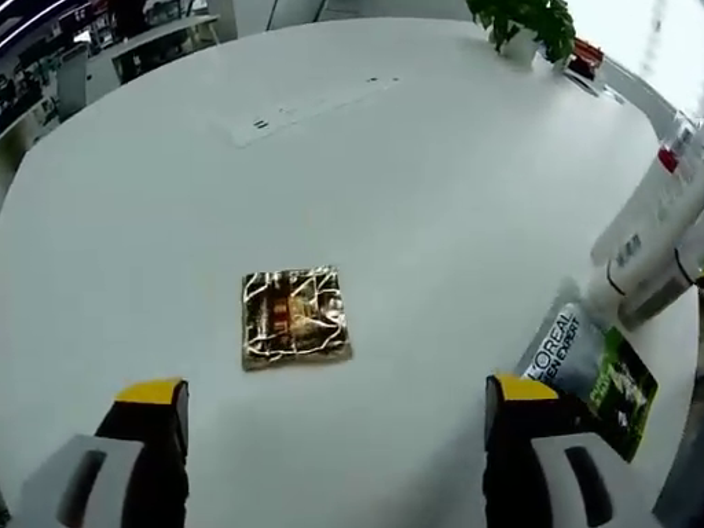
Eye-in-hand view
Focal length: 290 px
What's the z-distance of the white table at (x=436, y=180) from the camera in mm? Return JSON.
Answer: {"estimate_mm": 247}
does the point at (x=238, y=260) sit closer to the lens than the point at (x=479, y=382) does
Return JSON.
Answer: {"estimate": false}
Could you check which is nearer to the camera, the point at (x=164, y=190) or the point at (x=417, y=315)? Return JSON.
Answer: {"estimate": "point at (x=417, y=315)"}
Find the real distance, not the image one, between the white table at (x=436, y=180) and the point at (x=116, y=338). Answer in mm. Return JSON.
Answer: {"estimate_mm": 292}
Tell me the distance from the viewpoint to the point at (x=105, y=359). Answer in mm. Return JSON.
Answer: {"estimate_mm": 141}
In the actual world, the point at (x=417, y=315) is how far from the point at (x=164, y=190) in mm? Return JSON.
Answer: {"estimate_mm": 251}
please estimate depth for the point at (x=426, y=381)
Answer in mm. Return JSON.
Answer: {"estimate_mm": 153}
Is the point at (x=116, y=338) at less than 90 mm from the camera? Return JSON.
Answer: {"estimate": false}
